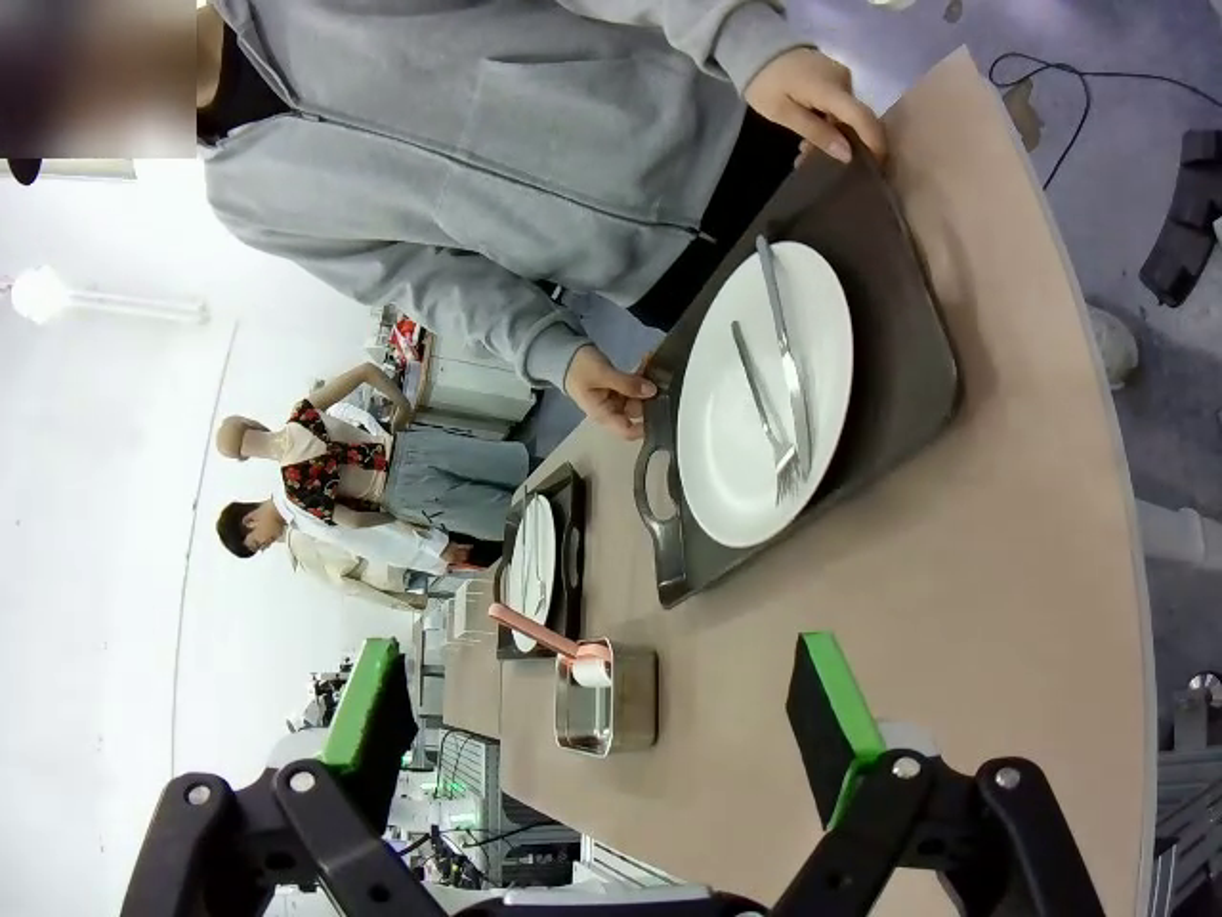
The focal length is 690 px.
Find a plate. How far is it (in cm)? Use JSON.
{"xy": [728, 476], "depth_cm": 60.7}
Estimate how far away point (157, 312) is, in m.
4.70
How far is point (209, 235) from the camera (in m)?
4.47
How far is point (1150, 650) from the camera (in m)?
0.25
